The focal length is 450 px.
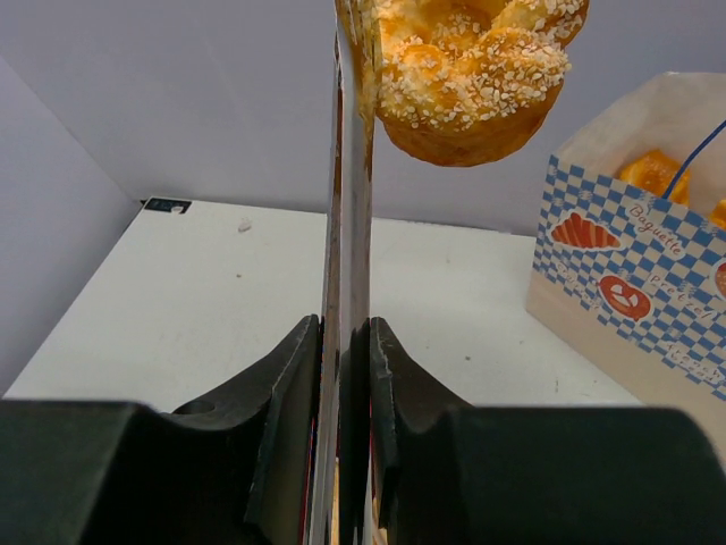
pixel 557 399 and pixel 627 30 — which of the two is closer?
pixel 627 30

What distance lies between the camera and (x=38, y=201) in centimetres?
78.3

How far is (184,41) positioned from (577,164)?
526 millimetres

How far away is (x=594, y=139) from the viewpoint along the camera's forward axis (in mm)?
414

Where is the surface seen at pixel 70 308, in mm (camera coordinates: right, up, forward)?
(-538, -54, 809)

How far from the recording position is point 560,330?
56.5 cm

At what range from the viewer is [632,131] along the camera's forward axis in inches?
17.59

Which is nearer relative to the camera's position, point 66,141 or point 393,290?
point 393,290

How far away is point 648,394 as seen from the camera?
49.6cm

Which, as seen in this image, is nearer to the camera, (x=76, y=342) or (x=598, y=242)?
(x=598, y=242)

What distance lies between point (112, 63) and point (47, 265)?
15.44 inches

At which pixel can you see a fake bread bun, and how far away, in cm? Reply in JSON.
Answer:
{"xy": [471, 80], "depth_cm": 18.1}

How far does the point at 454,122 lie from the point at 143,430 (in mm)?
173

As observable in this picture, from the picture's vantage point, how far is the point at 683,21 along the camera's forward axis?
41.2 centimetres

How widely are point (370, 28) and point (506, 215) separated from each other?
0.569 meters

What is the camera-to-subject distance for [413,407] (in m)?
0.075

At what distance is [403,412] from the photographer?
72 millimetres

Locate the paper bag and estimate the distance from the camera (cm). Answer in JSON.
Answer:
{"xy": [624, 273], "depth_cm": 40.7}

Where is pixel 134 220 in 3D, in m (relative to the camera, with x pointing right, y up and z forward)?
(-0.475, 0.121, 0.915)
